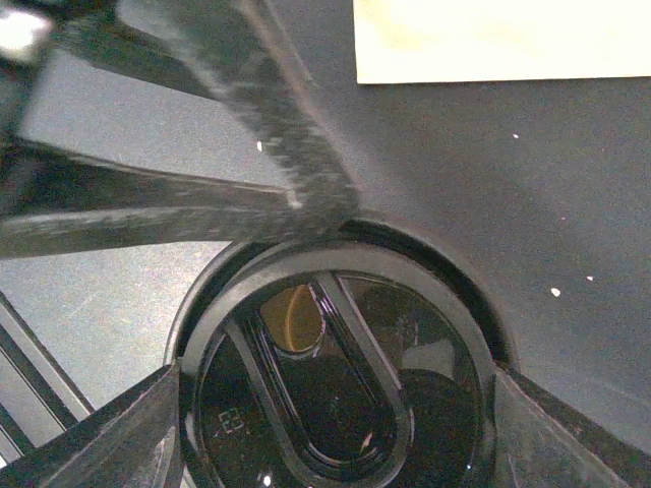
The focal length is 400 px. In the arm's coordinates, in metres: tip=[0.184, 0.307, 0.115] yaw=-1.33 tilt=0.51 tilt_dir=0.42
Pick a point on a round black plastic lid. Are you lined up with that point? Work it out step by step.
Round black plastic lid: at (336, 412)
Where the gripper would land: (332, 383)
Offset right in the picture ≈ 0.002 m
Offset up in the picture ≈ -0.005 m
Picture right, in the arm's axes = (cos(yaw), sin(yaw)) = (cos(-1.33), sin(-1.33)) = (0.238, -0.971)
Picture up, in the arm's axes = (-sin(yaw), cos(yaw)) = (0.971, 0.238)
Move = offset right × picture right + offset up × picture up = 0.002 × (0.238, -0.971) + (-0.005) × (0.971, 0.238) = (-0.004, -0.003) m
Goal = tip + move = (0.184, 0.307) + (-0.004, -0.003) = (0.180, 0.304) m
Distance to move = √((-0.004)² + (-0.003)²) = 0.005 m
Lined up (within 0.02 m)? 0.005 < 0.02, so yes
